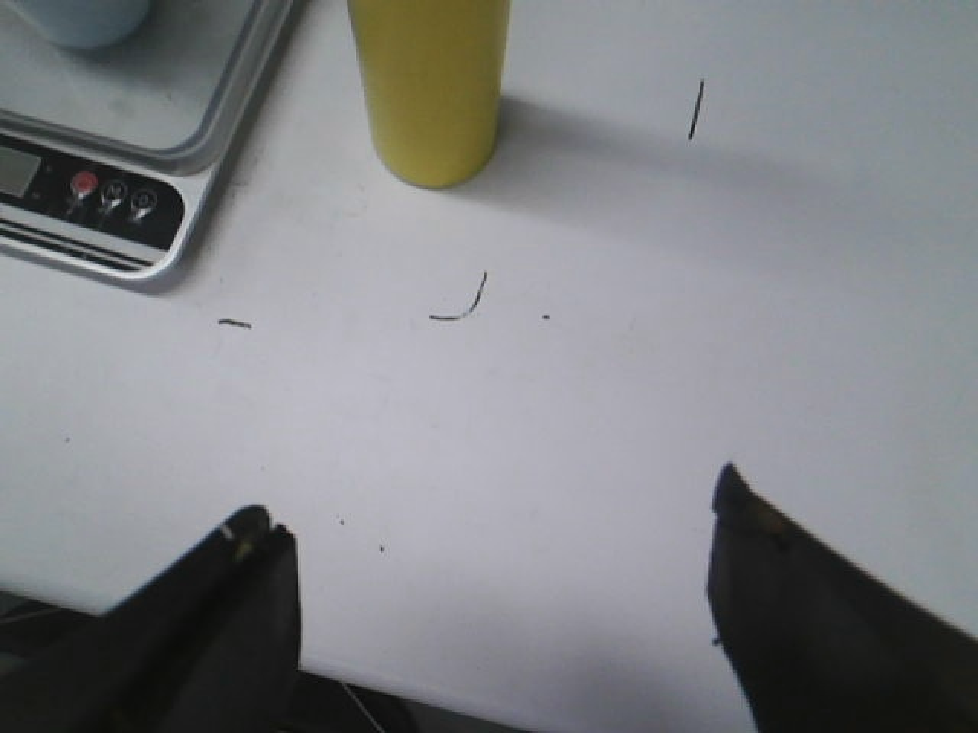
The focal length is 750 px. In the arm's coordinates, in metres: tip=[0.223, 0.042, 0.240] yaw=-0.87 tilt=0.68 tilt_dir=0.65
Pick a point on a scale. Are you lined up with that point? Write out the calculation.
Scale: at (116, 133)
Going straight down, the gripper lands at: (481, 583)
Gap right in the image ≈ -0.161 m
Gap up in the image ≈ 0.194 m
Image right, in the arm's axes = (cos(yaw), sin(yaw)) = (cos(-0.87), sin(-0.87)) = (0.645, -0.764)
Image up, in the arm's axes = (-sin(yaw), cos(yaw)) = (0.764, 0.645)
Move = gap right × image right + gap up × image up = -0.161 × (0.645, -0.764) + 0.194 × (0.764, 0.645) = (0.044, 0.248) m
Goal = tip + move = (0.223, 0.042) + (0.044, 0.248) = (0.267, 0.290) m
Distance to move = √(0.044² + 0.248²) = 0.252 m
Lined up (within 0.02 m)? 0.252 ≥ 0.02, so no
